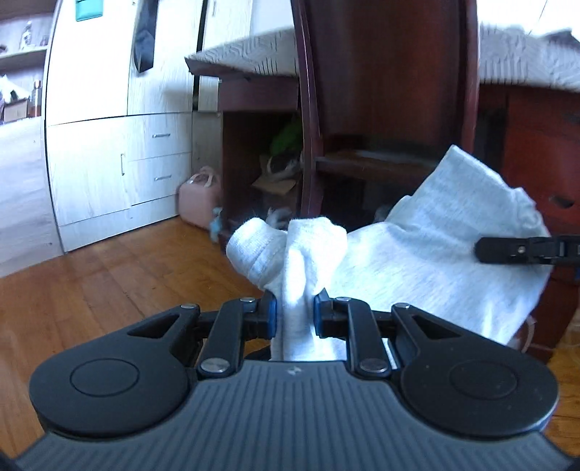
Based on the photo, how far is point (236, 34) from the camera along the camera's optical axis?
3.962 ft

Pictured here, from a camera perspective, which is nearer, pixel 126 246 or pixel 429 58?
pixel 429 58

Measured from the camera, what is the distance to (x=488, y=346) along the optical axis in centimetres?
6.1

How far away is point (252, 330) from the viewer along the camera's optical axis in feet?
0.309

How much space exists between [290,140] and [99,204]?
870 mm

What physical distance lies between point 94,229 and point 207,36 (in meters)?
1.097

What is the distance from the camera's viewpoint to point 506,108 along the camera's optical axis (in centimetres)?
38.0

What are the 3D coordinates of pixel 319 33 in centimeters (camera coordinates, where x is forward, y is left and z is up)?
(43.2, -5.3, 39.8)

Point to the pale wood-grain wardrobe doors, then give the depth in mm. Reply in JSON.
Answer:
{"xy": [109, 73], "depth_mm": 785}

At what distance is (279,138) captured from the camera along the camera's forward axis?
1004 mm

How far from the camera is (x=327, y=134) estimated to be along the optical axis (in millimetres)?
535

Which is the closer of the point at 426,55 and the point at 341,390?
the point at 341,390

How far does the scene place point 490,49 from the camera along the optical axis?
0.317 m

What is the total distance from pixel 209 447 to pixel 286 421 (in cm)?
1.7

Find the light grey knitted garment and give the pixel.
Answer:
(417, 261)

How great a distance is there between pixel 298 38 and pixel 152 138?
0.921 m

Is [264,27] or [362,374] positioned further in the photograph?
[264,27]

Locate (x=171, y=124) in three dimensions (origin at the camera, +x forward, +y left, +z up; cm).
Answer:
(114.6, 58.5, 52.5)

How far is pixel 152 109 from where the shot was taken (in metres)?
1.032
